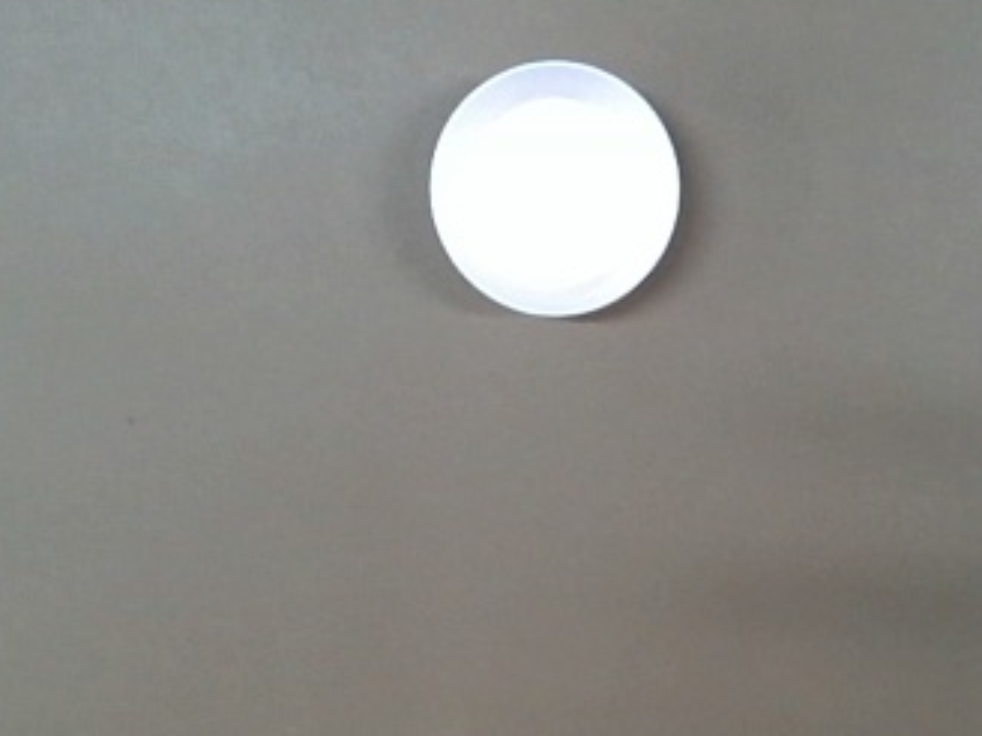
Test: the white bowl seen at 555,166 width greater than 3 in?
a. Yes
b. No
a
